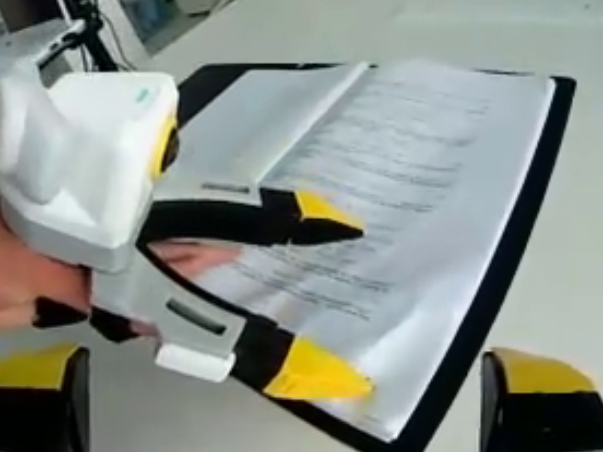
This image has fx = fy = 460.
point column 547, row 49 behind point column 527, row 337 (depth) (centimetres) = 16
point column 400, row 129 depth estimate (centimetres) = 34
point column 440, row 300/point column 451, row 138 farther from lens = point column 451, row 138
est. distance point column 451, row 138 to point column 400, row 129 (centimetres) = 4
